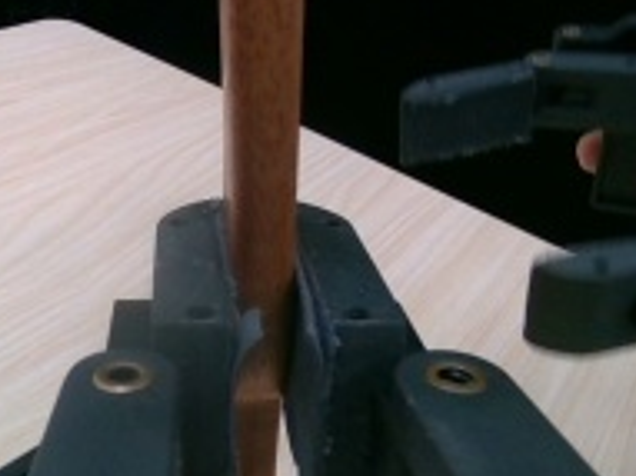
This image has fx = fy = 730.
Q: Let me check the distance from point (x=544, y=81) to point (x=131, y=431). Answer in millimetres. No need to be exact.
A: Approximately 194 millimetres.
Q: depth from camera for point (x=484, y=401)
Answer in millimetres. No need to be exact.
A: Close to 72 millimetres.
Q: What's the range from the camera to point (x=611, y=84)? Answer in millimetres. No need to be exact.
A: Somewhere near 222 millimetres.
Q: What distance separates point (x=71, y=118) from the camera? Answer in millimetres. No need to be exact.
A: That's 472 millimetres.
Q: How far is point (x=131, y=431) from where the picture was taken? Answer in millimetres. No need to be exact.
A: Close to 61 millimetres.
